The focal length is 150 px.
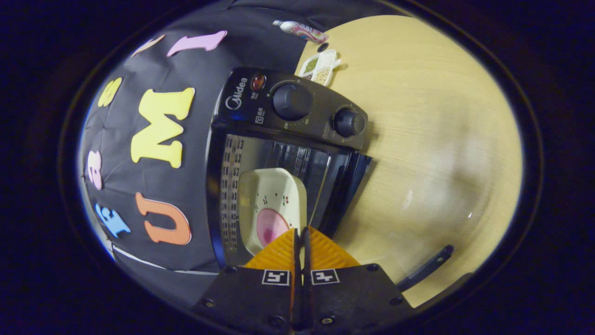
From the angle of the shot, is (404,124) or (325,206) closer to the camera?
(404,124)

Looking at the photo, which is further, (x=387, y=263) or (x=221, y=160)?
(x=387, y=263)

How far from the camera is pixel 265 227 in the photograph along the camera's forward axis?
19.8 cm

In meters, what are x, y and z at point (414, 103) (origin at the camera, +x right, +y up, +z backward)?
(0.152, 0.100, -0.131)

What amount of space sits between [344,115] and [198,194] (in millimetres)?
626

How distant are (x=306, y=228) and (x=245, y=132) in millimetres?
111

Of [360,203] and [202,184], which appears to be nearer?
[360,203]

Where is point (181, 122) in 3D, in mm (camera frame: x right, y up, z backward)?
(-447, 207, -405)

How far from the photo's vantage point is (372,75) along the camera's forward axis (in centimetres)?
18.1

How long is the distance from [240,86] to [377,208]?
0.219 meters

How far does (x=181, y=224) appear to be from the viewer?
0.490 metres

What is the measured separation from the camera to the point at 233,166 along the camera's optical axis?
0.202m

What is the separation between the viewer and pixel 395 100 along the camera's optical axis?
156mm

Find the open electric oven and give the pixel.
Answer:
(287, 153)

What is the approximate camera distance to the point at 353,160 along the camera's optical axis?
189mm

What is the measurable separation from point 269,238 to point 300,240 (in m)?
0.089

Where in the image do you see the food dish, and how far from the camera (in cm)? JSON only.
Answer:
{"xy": [271, 204], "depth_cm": 18.6}

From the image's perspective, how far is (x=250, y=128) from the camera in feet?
0.357

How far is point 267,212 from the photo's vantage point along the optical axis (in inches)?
7.60
